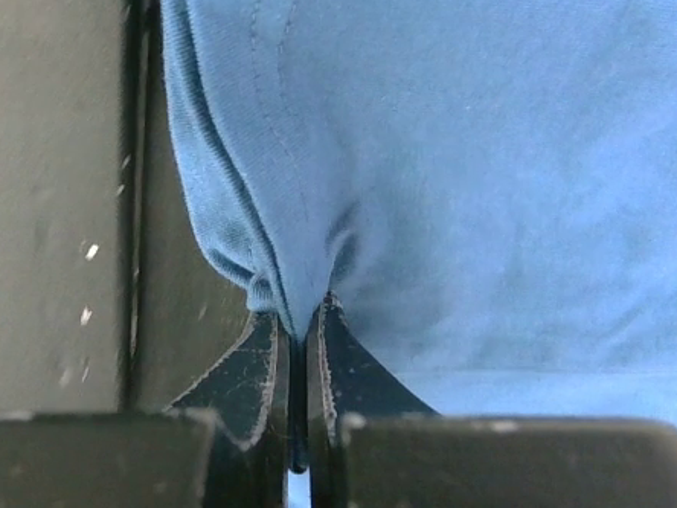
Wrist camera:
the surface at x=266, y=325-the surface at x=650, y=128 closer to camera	the surface at x=266, y=325
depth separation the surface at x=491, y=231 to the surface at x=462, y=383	2.8 cm
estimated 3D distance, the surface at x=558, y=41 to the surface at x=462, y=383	9.9 cm
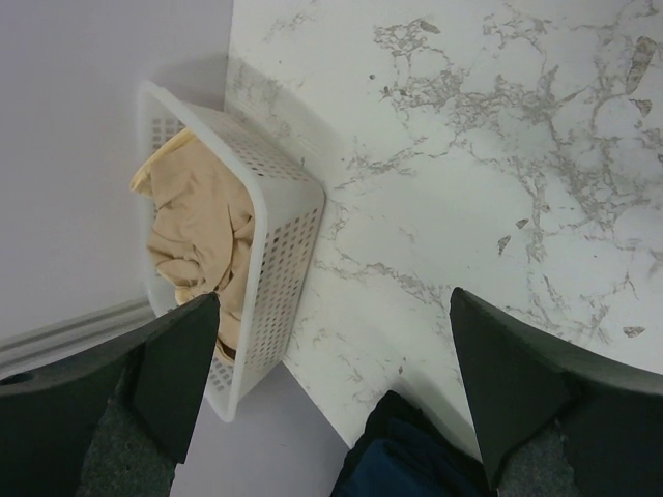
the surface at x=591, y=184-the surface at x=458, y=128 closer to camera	the surface at x=591, y=184
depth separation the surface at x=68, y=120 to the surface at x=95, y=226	9.2 cm
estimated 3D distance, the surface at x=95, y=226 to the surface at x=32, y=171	10.2 cm
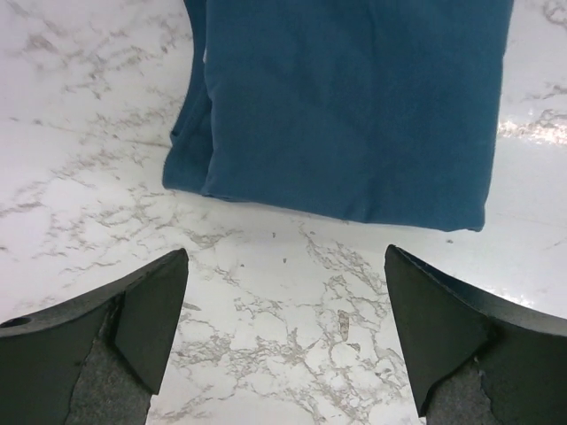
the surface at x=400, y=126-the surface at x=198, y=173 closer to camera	the surface at x=400, y=126
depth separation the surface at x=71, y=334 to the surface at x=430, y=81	15.1 cm
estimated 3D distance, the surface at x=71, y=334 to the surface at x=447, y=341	9.0 cm
